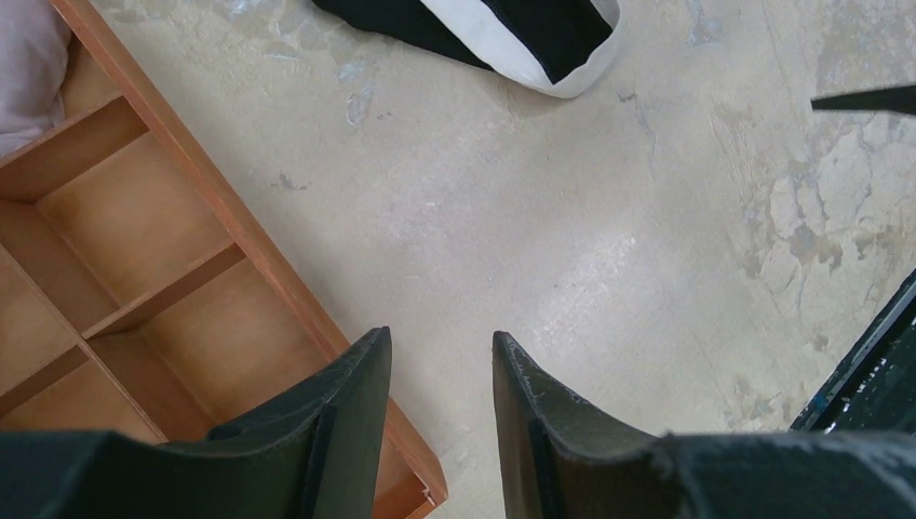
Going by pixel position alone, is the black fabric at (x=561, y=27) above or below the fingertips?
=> above
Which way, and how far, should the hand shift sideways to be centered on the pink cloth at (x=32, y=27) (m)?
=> 0.20 m to the left
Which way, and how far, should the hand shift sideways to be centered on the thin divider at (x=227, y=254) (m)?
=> 0.12 m to the left
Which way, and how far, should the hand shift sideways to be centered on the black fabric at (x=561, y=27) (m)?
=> 0.07 m to the right
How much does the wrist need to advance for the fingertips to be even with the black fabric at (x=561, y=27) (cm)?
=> 23 cm
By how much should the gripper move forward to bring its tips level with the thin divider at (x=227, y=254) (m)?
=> 0.08 m
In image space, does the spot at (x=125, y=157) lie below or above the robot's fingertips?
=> above
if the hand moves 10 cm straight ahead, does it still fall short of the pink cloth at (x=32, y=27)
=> yes
